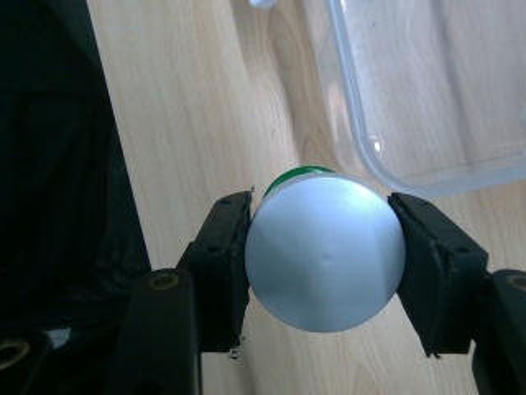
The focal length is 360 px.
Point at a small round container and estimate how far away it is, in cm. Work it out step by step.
Location: (326, 242)
Endpoints: (253, 218), (394, 289)
Apparent size = √((394 - 253)² + (289 - 218)²) = 158 px
Real size ≈ 3.9 cm
Depth = focal length · real size / apparent size = 360 · 3.9 / 158 = 8.9 cm
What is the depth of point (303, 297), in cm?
8.8
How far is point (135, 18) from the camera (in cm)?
25.9
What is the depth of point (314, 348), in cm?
26.7
